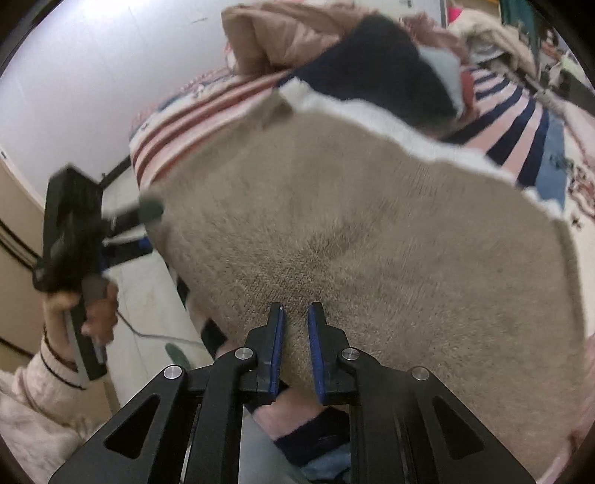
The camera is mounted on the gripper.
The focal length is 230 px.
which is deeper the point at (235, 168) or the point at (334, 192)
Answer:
Looks like the point at (235, 168).
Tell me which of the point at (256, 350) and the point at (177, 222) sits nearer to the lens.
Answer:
It's the point at (256, 350).
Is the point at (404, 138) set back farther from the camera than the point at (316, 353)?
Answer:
yes
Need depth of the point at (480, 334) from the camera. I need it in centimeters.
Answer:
The camera is 10.1cm from the point at (480, 334).
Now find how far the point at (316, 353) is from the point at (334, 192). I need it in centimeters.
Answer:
About 12.7cm apart.
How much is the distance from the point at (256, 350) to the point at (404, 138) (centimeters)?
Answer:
24.9cm or so.
